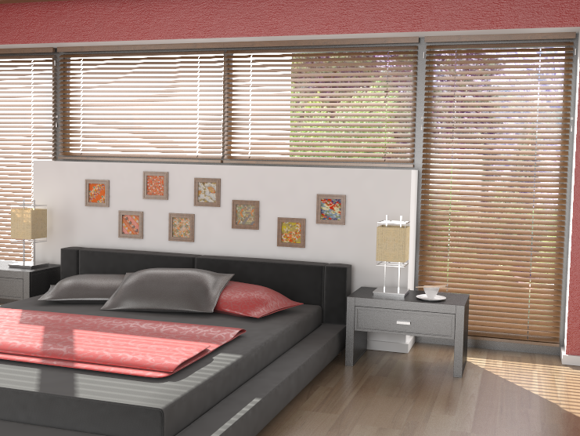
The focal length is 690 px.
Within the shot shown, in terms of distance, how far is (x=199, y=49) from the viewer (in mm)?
5226

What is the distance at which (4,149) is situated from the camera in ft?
19.0

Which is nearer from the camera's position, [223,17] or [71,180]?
[223,17]

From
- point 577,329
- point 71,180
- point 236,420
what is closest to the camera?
point 236,420

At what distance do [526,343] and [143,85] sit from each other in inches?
133

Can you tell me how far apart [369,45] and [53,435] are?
3.31m

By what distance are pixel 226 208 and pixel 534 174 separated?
2112 mm

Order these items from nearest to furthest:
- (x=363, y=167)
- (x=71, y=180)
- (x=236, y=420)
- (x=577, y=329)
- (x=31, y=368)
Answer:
(x=236, y=420), (x=31, y=368), (x=577, y=329), (x=363, y=167), (x=71, y=180)

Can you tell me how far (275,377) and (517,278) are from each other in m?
2.04

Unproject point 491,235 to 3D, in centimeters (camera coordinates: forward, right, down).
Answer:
(460, 135, 12)

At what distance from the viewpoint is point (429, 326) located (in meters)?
4.06

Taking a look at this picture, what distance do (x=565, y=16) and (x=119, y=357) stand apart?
3.27m

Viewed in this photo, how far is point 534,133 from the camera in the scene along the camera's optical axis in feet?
14.9

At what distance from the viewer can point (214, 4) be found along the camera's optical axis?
195 inches

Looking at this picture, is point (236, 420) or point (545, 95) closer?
point (236, 420)

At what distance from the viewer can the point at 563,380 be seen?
3980 mm

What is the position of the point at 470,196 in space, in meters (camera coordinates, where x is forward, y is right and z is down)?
(4.69, 1.23, -0.15)

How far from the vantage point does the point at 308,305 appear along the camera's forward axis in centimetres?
449

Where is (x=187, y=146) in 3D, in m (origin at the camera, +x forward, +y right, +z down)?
(5.28, -0.77, -0.54)

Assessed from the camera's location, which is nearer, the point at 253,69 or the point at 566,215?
the point at 566,215

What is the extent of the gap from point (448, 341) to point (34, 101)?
147 inches

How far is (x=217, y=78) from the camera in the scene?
5228 millimetres

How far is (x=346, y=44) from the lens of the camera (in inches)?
190
